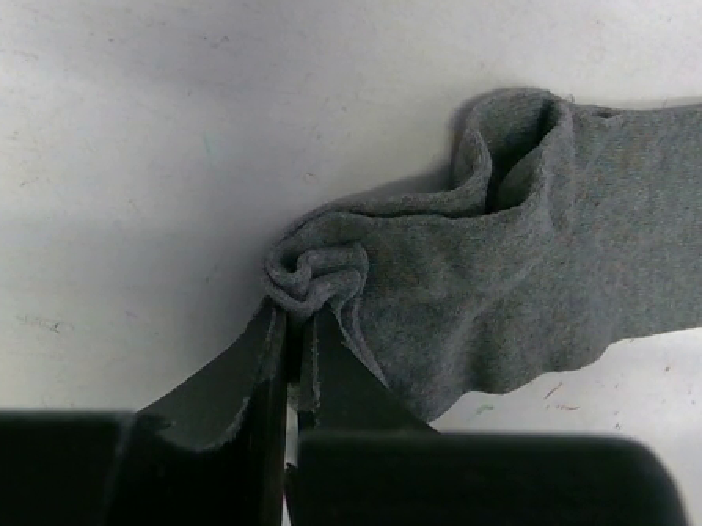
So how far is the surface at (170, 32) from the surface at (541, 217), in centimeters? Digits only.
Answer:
10.3
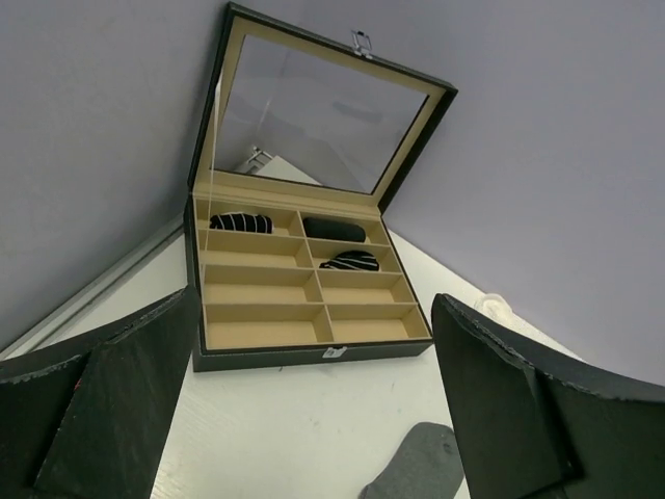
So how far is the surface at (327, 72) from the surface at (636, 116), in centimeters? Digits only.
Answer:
43.9
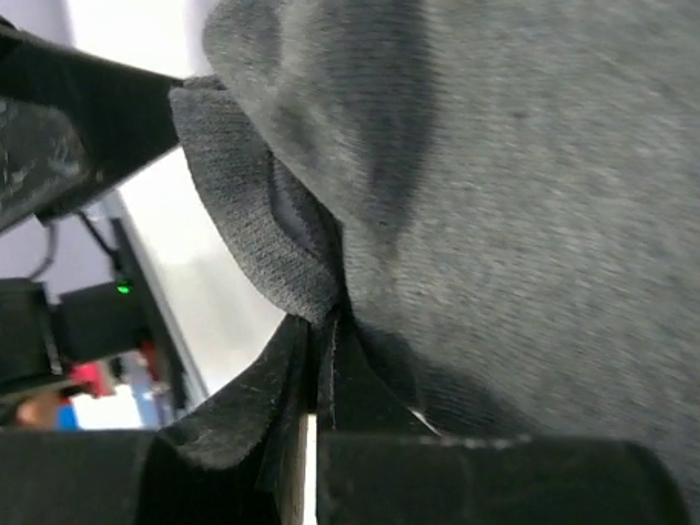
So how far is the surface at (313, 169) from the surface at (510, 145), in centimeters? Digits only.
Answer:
3.6
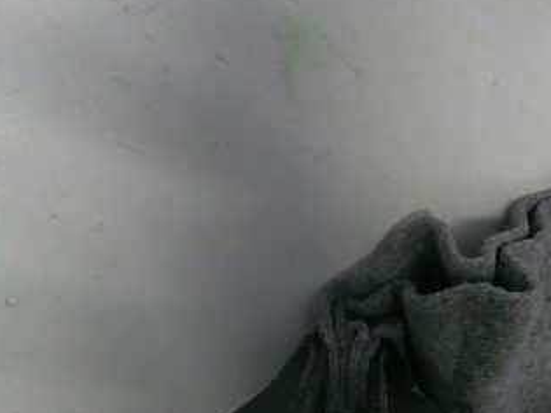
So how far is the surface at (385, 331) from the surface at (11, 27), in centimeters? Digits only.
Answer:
8.7
